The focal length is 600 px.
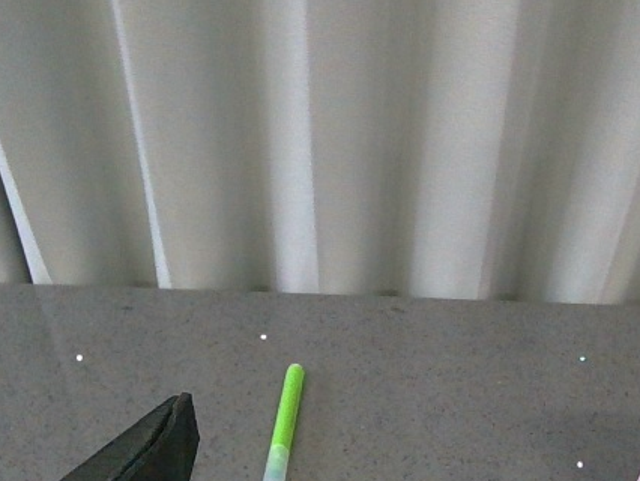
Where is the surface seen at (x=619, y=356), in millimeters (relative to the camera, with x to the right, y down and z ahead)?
(292, 112, 550)

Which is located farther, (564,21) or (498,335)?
(498,335)

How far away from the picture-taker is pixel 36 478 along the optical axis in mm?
438

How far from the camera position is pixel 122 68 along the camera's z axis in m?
0.548

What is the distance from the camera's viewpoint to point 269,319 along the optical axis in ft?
2.019

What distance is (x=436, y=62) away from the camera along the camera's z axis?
54.5 centimetres

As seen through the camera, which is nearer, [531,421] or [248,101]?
[531,421]

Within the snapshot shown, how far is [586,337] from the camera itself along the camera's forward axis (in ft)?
1.908

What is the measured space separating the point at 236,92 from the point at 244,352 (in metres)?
0.245

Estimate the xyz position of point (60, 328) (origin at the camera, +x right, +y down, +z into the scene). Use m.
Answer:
(-0.254, 0.087, 0.609)

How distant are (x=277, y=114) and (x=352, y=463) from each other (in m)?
0.324

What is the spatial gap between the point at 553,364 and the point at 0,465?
0.468 m

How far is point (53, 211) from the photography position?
63.8cm

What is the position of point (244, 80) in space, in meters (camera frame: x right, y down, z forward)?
(-0.069, -0.149, 0.585)

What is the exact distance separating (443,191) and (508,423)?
235mm

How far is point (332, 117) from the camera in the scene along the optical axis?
1.839 feet

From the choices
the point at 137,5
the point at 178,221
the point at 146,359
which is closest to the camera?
the point at 137,5

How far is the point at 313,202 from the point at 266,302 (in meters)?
0.126

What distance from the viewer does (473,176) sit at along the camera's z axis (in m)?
0.575

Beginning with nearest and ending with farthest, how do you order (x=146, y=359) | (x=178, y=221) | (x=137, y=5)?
1. (x=137, y=5)
2. (x=146, y=359)
3. (x=178, y=221)

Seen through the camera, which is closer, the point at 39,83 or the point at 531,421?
the point at 531,421

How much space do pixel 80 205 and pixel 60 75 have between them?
131 millimetres

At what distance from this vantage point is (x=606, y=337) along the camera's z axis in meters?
0.581
